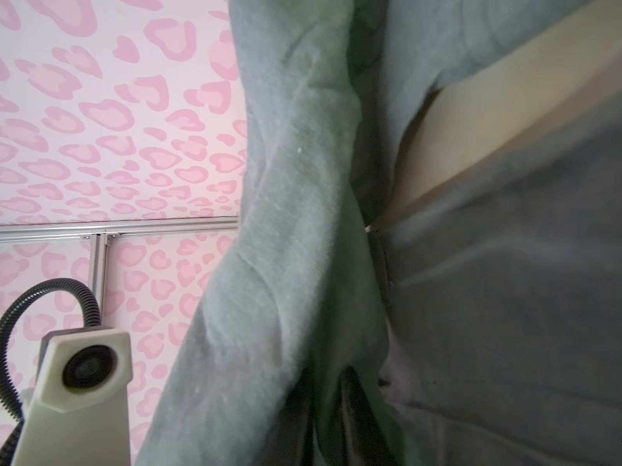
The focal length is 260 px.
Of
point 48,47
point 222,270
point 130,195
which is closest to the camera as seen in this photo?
point 222,270

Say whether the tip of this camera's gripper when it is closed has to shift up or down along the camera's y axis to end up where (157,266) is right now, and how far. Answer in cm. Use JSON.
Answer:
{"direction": "down", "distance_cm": 4.1}

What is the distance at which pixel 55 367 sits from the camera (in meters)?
0.132

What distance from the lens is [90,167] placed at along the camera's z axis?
0.567 metres

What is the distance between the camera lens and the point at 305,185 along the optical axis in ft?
0.273

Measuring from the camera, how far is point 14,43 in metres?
0.350

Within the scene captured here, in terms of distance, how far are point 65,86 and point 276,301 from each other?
20.77 inches

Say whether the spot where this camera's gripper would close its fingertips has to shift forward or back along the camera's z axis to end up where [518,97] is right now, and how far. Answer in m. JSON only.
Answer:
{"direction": "back", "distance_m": 0.027}

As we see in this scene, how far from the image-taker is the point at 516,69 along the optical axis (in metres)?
0.067

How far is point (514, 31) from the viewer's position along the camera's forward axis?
0.212 ft

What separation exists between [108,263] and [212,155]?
0.451 metres

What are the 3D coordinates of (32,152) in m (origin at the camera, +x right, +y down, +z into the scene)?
(-0.512, -0.140, 0.511)

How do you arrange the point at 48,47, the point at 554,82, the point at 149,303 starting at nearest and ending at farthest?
the point at 554,82, the point at 48,47, the point at 149,303

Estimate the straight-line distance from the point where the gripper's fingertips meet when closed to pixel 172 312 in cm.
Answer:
79.7

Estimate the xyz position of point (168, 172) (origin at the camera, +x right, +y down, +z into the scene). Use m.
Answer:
(-0.324, -0.129, 0.617)

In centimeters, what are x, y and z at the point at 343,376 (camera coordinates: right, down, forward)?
(1.1, 4.4, 8.5)

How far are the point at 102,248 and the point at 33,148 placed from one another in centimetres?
31.3

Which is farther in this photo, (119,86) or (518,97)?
(119,86)

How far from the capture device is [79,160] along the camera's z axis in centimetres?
54.5

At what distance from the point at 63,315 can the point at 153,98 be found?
60.4cm

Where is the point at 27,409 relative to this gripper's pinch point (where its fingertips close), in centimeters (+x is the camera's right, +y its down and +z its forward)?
(-13.6, 2.6, 3.5)

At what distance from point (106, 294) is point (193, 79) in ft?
2.018

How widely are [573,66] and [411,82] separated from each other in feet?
0.157

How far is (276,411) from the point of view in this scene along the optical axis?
0.073 meters

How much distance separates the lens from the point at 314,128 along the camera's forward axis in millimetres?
84

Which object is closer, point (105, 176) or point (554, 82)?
point (554, 82)

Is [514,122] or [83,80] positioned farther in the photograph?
[83,80]
